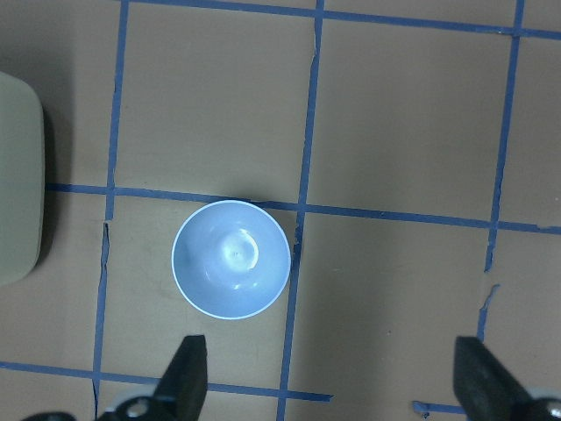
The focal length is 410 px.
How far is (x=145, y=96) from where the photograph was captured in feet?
1.673

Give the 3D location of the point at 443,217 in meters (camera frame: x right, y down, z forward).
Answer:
(0.201, 0.006, 0.507)

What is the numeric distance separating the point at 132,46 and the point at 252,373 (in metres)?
0.441

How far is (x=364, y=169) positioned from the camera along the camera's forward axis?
1.664 ft

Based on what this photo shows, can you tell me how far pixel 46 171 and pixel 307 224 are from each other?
1.110 feet

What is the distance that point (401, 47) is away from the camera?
0.499m

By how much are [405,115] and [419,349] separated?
29.5 centimetres

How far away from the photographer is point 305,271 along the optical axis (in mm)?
518

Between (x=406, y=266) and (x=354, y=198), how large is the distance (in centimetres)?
10.7

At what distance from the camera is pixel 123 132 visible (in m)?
0.513

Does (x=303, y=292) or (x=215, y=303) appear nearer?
(x=215, y=303)

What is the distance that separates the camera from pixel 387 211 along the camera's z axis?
509 mm

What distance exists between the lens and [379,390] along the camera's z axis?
521 millimetres

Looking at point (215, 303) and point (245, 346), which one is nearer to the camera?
point (215, 303)

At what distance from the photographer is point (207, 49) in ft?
1.657

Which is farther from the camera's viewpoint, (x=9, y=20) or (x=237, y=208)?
(x=9, y=20)

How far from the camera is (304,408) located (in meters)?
0.525

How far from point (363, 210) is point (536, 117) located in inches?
9.44

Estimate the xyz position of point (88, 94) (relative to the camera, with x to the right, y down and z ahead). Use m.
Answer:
(-0.244, -0.149, 0.511)

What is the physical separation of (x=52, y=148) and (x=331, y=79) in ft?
1.193

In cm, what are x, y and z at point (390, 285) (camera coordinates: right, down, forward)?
(13.6, 9.2, 51.4)
